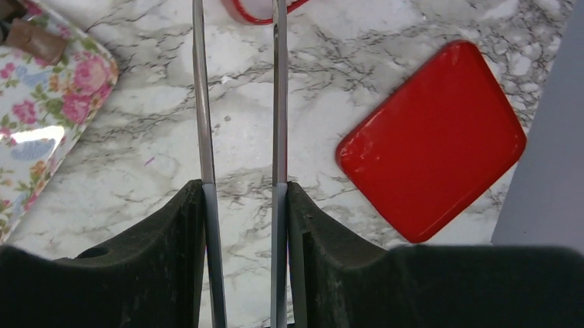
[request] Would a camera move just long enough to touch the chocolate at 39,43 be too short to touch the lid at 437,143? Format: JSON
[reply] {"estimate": "yes"}
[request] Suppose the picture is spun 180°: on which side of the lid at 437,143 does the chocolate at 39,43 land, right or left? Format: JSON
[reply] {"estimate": "right"}
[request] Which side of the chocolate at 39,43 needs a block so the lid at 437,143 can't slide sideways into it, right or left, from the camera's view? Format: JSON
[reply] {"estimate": "right"}
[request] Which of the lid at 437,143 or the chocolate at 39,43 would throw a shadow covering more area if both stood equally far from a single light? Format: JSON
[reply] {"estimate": "the lid"}
